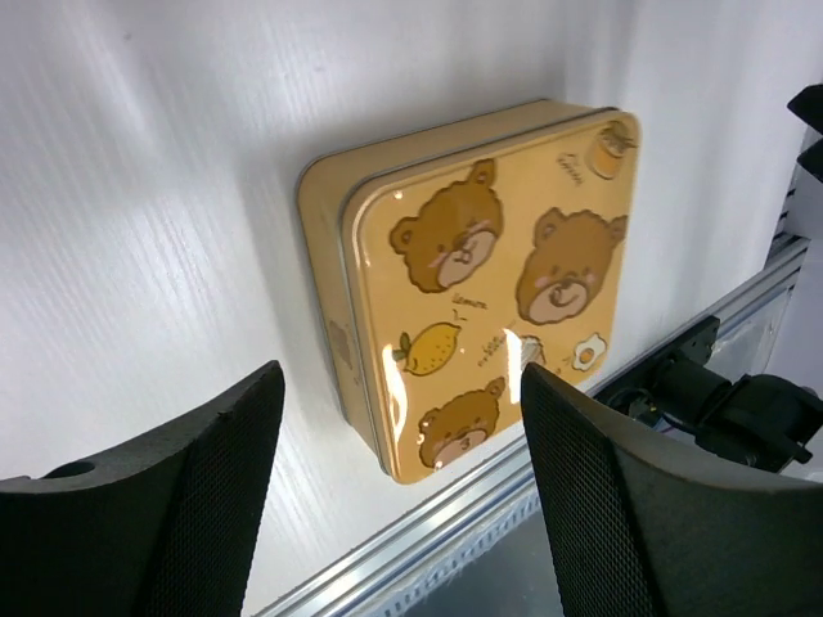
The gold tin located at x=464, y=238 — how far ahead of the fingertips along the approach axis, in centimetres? Approximately 9.2 centimetres.
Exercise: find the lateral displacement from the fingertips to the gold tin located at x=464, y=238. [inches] That's 1.1 inches right.
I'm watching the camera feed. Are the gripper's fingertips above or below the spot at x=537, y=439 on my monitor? In the photo, the gripper's fingertips are above the spot at x=537, y=439.
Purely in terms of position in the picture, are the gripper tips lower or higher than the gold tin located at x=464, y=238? In the picture, the gripper tips appear lower than the gold tin located at x=464, y=238.
